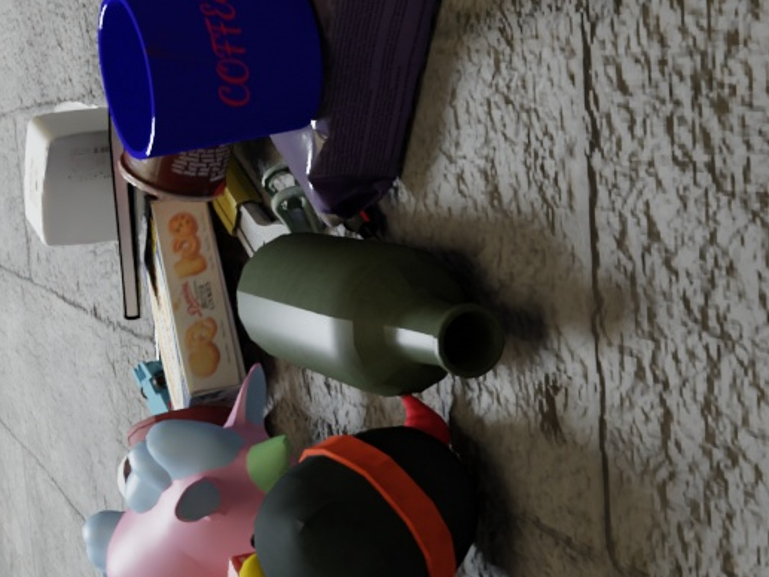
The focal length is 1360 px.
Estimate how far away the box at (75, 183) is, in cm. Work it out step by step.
Edges: (62, 104), (71, 246)
True size ≈ 12.4 cm
Size in the image = √((71 - 62)² + (246 - 104)²) = 142 px
Depth = focal length · true size / size in the image = 1360 · 12.4 / 142 = 118.8 cm
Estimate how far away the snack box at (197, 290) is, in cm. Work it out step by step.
Edges: (164, 196), (210, 403)
True size ≈ 15.3 cm
Size in the image = √((210 - 164)² + (403 - 196)²) = 212 px
Depth = focal length · true size / size in the image = 1360 · 15.3 / 212 = 98.2 cm
